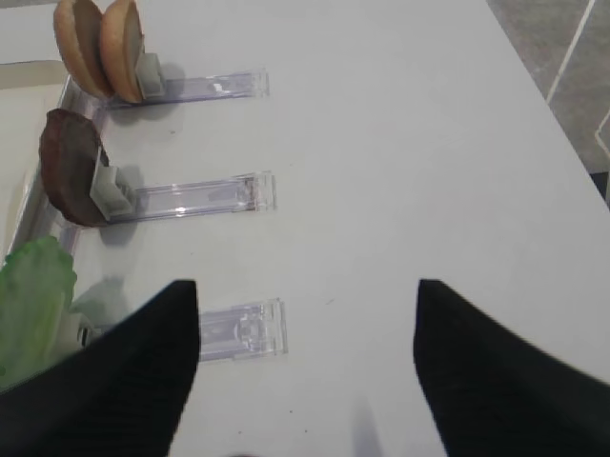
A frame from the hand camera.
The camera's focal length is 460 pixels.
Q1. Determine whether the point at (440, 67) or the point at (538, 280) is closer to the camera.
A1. The point at (538, 280).

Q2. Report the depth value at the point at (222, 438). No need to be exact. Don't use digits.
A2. Eleven inches.

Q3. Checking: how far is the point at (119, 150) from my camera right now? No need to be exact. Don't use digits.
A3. Eighteen inches.

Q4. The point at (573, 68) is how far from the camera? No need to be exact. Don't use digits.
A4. Sixty-five inches.

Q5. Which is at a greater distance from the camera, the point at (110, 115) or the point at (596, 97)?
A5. The point at (596, 97).

